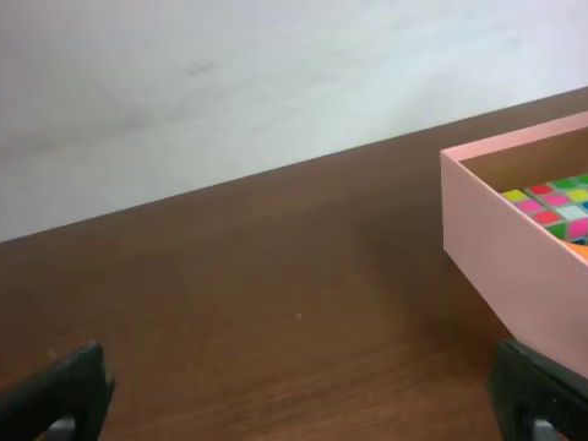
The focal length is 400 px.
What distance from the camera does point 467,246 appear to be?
1.054 ft

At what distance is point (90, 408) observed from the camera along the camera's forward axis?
8.8 cm

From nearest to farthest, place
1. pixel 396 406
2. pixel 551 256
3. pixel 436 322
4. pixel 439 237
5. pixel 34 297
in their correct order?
pixel 551 256
pixel 396 406
pixel 436 322
pixel 439 237
pixel 34 297

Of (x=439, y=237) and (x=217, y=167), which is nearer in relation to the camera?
(x=439, y=237)

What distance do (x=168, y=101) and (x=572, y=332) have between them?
0.530m

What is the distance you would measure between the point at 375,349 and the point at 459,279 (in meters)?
0.101

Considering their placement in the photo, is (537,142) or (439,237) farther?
(439,237)

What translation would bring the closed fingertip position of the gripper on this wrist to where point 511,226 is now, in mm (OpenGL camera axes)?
(135, 31, -150)

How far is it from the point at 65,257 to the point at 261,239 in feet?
0.926

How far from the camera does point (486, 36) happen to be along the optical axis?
0.566m

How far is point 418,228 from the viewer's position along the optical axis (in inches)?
16.26

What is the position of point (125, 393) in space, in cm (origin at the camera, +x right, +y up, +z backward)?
(-13.5, -13.9, -31.9)

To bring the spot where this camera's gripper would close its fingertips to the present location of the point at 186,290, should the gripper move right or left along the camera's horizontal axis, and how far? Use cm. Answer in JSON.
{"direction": "left", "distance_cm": 11.3}

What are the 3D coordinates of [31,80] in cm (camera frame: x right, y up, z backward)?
(-34.6, 18.5, -52.8)

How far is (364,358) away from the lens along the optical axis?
0.966ft

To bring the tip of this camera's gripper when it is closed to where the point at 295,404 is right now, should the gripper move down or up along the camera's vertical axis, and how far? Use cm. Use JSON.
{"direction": "down", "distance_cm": 9.5}

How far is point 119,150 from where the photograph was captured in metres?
0.586

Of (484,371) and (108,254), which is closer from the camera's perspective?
(484,371)

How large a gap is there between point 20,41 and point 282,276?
450 millimetres

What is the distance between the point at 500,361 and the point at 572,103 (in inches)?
25.66

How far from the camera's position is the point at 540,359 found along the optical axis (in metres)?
0.077

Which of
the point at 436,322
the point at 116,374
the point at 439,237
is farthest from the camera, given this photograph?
the point at 439,237

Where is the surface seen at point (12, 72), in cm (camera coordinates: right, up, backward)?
(-36.6, 19.2, -52.2)

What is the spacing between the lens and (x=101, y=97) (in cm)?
54.8

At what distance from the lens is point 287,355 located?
0.314 meters

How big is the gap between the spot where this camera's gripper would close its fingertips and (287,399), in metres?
0.207

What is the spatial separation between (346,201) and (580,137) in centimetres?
24.8
